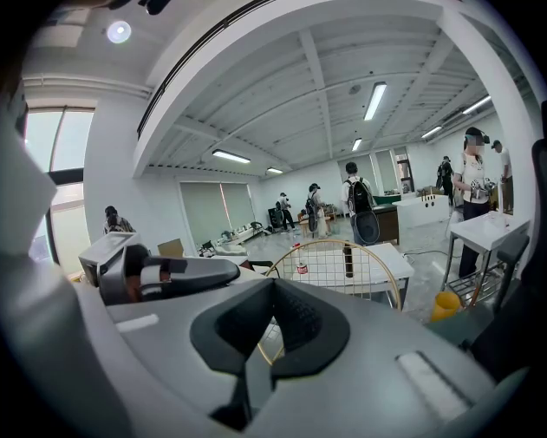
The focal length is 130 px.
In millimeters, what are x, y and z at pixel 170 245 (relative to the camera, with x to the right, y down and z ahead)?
(-2608, 661, 2800)

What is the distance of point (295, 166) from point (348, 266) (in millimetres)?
5019

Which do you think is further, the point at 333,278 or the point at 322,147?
the point at 322,147

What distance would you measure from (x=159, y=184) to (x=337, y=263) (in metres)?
4.032

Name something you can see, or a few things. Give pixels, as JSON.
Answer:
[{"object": "tall window", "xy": [71, 142]}, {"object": "round recessed lamp", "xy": [119, 32]}]

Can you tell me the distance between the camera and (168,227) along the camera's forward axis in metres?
2.854

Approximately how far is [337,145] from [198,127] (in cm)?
443.0

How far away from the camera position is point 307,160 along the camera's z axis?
15.748 feet

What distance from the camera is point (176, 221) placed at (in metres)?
3.066

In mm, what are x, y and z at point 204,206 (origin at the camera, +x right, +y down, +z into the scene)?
(-2284, -395, 4017)

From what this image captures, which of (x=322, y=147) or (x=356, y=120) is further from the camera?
(x=322, y=147)

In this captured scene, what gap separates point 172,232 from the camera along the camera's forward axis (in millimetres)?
2924

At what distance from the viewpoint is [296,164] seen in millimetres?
4969

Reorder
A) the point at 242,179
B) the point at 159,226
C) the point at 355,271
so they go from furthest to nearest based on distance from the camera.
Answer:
the point at 242,179, the point at 159,226, the point at 355,271

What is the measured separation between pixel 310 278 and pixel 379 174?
18.553ft

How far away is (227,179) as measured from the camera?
16.276ft

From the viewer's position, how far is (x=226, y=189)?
5011 mm

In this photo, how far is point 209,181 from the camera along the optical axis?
4195mm
